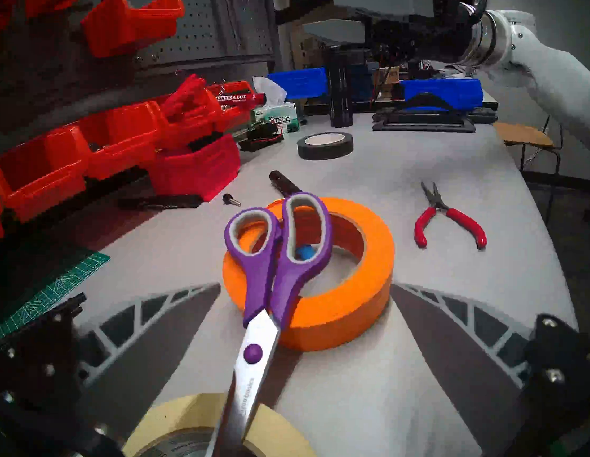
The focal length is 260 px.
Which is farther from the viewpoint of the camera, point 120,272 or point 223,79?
point 223,79

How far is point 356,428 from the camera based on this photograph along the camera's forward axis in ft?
0.394

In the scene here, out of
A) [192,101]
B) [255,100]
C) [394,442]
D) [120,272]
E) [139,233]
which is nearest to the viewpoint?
[394,442]

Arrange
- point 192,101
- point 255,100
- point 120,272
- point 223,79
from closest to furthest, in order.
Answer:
point 120,272 → point 192,101 → point 255,100 → point 223,79

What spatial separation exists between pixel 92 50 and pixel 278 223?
46.7 centimetres

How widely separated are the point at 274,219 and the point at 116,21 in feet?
1.253

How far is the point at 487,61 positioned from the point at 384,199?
0.219 meters

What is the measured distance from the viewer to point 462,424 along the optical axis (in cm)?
10.8

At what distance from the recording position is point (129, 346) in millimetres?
62

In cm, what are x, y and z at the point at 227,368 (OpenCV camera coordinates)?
(-4.3, 8.9, 16.0)

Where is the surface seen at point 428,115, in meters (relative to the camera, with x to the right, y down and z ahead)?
(0.324, -0.272, 0.575)

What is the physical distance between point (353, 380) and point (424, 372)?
40 mm

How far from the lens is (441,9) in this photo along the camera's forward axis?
0.174 m

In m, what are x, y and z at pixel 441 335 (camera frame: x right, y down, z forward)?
(0.047, 0.035, 0.077)

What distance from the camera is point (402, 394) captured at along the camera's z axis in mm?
129

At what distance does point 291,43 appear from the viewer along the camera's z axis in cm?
98.9

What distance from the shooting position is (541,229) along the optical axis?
0.702 ft

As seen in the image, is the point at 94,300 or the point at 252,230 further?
the point at 94,300

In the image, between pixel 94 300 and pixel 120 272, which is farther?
pixel 120 272

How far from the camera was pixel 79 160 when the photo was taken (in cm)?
25.3

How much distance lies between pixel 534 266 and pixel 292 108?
2.175 feet

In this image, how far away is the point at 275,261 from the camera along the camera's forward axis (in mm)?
162

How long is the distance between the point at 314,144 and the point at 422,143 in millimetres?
215
